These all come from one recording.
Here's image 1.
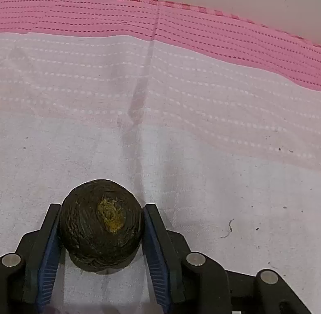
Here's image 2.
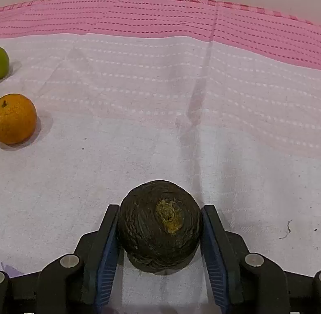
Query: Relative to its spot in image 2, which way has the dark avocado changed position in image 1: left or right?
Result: left
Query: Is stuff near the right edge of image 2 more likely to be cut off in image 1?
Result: no
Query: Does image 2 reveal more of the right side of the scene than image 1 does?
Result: no
